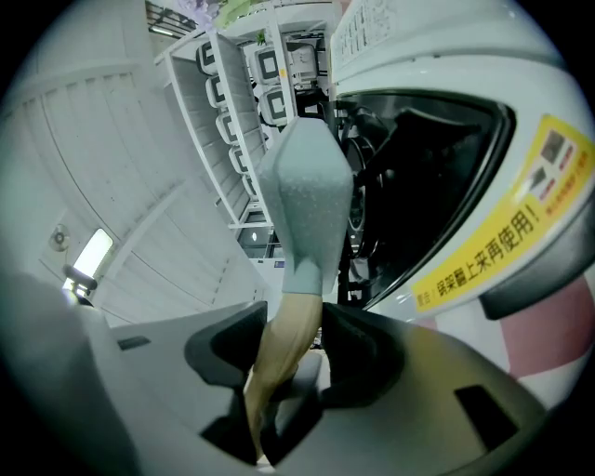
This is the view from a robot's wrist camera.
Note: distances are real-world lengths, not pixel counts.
* **distance point (238,271) to point (201,210):** 1.77m
* **point (209,291) depth value:** 2.32m
* **closer: point (238,271) or point (209,208):** point (209,208)
* **point-to-point distance point (209,128)–point (220,128):** 0.21m
* **point (238,293) farther than point (201,210) by:** 1.12m
* **point (209,291) to point (238,293) dist:** 1.06m
